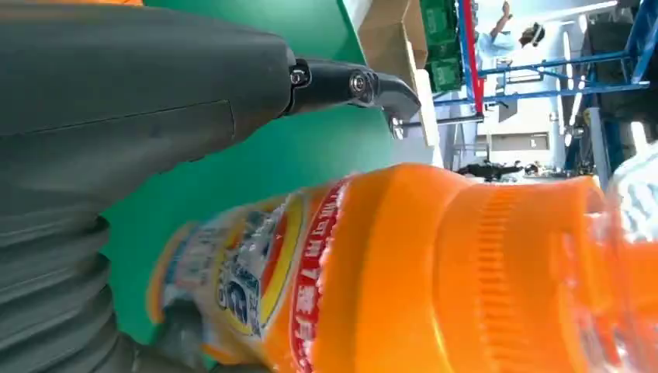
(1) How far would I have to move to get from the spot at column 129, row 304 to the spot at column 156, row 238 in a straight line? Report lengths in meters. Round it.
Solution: Approx. 0.07 m
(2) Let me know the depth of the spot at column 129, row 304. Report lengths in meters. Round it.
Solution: Approx. 0.34 m
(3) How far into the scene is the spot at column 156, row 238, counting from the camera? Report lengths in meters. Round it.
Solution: Approx. 0.37 m
